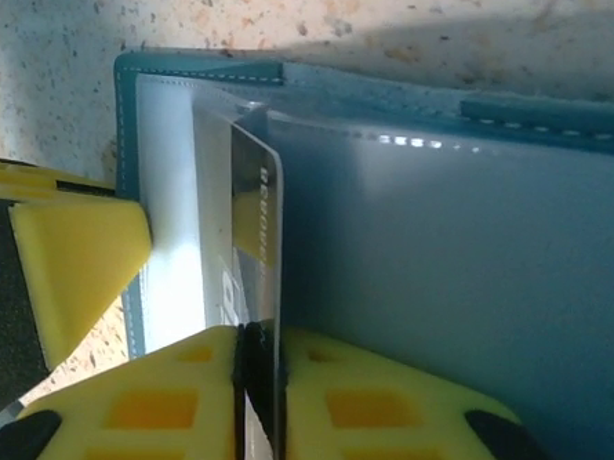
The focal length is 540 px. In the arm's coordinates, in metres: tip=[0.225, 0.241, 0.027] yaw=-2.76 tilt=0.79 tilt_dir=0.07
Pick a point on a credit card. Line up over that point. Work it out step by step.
Credit card: pixel (257, 217)
Going straight down, the gripper lands at: (333, 308)
Error right in the image: about 0.003 m
Error up in the image: about 0.027 m
Image right, in the arm's axes = (cos(yaw), sin(yaw)) = (cos(-2.76), sin(-2.76)) = (-0.928, -0.372)
Image up, in the arm's axes = (-sin(yaw), cos(yaw)) = (0.372, -0.928)
Move = error right * image right + error up * image up = 0.003 * (-0.928, -0.372) + 0.027 * (0.372, -0.928) = (0.007, -0.026) m
New position = tip + move = (0.225, 0.241) + (0.007, -0.026) = (0.232, 0.215) m
Distance to move = sqrt(0.007^2 + (-0.026)^2) = 0.027 m
Lined up to begin with (within 0.02 m)? 0.027 >= 0.02, so no
